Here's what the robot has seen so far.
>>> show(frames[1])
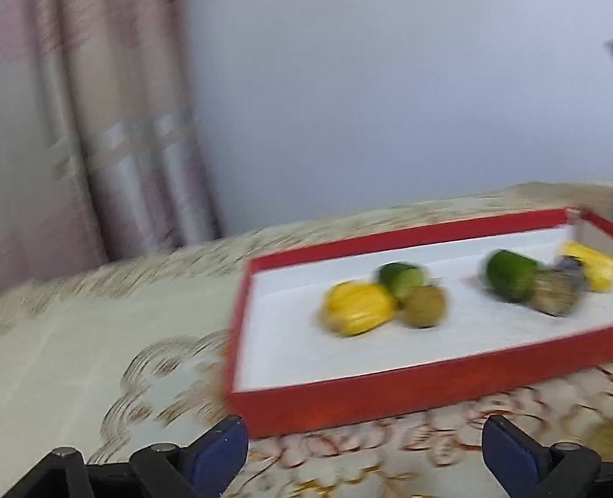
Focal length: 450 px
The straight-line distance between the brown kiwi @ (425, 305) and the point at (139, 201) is 70.0 cm.
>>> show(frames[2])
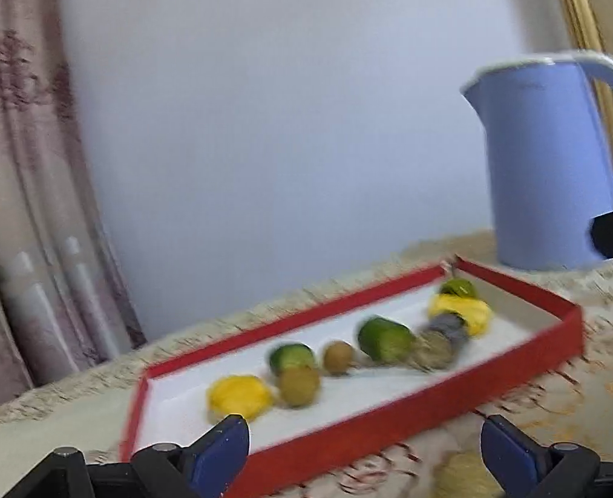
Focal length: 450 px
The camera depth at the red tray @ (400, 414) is 23.0 cm.
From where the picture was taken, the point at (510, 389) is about 24.7 cm away.
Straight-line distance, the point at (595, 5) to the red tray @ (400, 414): 98.3 cm.
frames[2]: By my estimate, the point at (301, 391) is 29.9 cm from the camera.
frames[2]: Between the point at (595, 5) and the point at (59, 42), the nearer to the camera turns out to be the point at (595, 5).
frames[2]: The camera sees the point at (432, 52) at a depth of 96.0 cm.
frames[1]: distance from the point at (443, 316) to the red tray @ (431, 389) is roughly 8.2 cm
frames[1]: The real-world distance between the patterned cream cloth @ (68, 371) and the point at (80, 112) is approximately 60.2 cm.
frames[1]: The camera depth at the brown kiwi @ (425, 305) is 28.8 cm.
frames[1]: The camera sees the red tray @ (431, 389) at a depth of 21.7 cm.
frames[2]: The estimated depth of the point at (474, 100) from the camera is 47.3 cm.
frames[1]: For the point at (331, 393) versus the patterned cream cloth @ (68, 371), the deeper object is the patterned cream cloth @ (68, 371).
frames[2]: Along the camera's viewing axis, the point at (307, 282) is 118.2 cm out.
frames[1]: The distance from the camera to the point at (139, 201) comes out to 84.3 cm.
